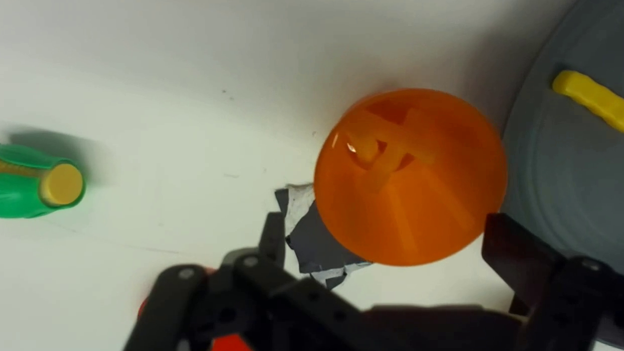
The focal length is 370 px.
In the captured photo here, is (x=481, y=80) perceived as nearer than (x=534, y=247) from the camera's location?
No

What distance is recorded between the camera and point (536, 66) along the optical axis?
193 millimetres

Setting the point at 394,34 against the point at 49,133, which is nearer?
the point at 394,34

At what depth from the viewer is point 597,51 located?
193 mm

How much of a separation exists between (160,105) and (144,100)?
10 mm

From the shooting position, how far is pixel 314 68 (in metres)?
0.213

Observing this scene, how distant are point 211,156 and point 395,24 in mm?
136

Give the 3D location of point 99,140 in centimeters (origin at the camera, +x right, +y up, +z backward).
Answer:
(-13.8, 2.3, -24.0)

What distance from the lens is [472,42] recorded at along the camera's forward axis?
20.1 centimetres

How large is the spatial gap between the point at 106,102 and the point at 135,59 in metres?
0.035

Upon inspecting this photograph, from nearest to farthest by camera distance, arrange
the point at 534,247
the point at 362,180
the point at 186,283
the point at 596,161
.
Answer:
the point at 186,283 < the point at 534,247 < the point at 362,180 < the point at 596,161

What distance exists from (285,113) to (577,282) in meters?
0.166

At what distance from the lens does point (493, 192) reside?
0.162 metres

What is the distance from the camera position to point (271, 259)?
0.123 metres

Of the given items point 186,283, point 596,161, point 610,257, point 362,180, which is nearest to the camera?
point 186,283

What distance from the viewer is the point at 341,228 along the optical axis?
176mm

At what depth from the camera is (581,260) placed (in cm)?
11.5

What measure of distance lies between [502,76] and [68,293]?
0.345 m

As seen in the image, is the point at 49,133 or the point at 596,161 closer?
the point at 596,161

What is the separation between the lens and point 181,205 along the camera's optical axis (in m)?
0.253

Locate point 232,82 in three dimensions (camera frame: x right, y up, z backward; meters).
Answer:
(-0.047, 0.056, -0.219)

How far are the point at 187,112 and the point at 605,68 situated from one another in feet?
0.774

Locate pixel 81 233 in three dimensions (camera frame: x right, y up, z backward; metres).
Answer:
(-0.168, -0.042, -0.268)
